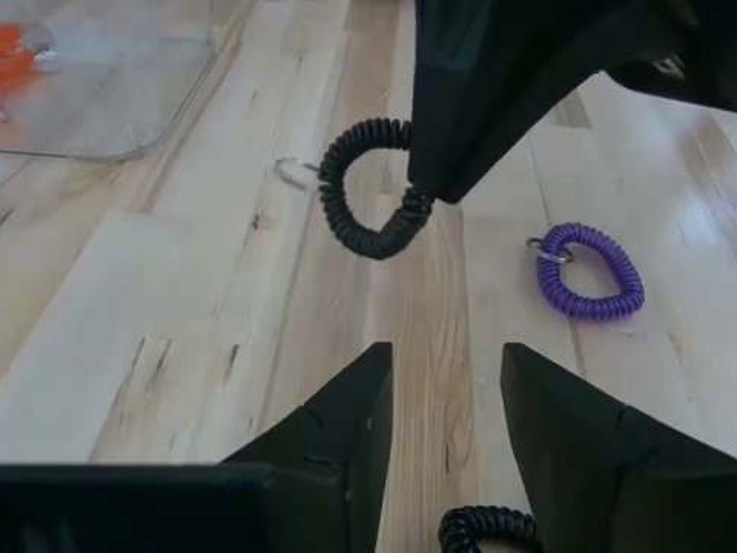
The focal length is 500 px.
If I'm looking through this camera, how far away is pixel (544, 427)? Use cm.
8.0
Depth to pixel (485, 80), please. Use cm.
13.3
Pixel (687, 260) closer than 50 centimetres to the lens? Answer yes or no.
yes
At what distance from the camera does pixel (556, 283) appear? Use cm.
21.3
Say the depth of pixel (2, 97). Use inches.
12.4
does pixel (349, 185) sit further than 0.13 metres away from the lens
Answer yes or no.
yes
